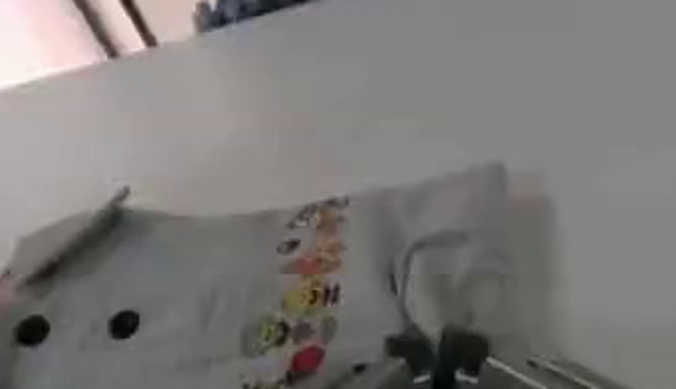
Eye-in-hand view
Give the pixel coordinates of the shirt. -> 192,347
